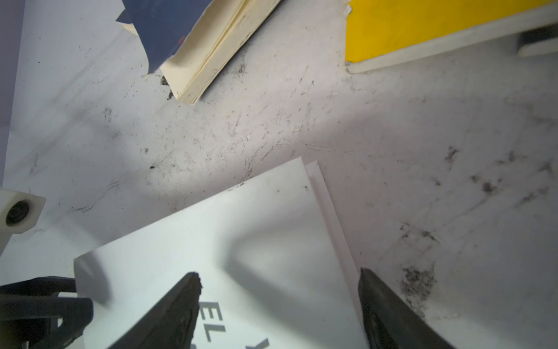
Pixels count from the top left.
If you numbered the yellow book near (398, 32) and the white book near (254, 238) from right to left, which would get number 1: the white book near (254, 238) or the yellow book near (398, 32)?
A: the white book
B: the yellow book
B

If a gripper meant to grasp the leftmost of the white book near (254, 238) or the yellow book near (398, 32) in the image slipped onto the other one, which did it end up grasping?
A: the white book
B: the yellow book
B

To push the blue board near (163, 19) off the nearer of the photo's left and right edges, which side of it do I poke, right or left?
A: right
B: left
A

